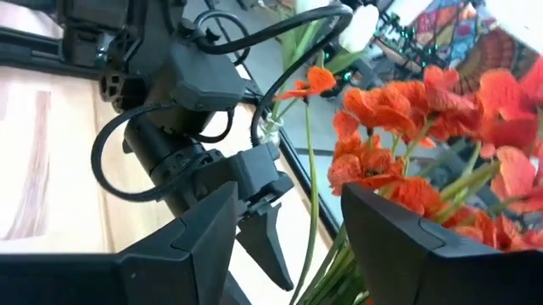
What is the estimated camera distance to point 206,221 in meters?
0.073

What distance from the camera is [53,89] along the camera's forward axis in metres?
0.416

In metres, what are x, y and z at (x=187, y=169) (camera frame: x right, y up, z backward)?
(-0.070, -0.017, -0.232)

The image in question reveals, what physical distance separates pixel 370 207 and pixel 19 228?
35.4 cm

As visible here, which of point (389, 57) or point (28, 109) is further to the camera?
point (389, 57)

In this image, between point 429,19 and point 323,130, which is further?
point 429,19

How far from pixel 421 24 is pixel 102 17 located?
4.066 m

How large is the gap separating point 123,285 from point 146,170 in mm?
232

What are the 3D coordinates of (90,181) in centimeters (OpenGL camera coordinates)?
(-23.0, -4.2, -34.9)

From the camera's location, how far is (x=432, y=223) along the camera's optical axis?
7.1cm

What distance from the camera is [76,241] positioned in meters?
0.297

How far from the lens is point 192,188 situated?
0.764 ft

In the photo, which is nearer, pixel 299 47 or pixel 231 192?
pixel 231 192

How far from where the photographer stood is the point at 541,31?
11.505 feet

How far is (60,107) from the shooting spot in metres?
0.401

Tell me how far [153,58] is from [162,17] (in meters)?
0.037

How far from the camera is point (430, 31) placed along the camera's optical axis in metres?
3.530

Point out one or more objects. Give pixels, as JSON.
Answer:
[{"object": "orange flowers", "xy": [418, 195]}]
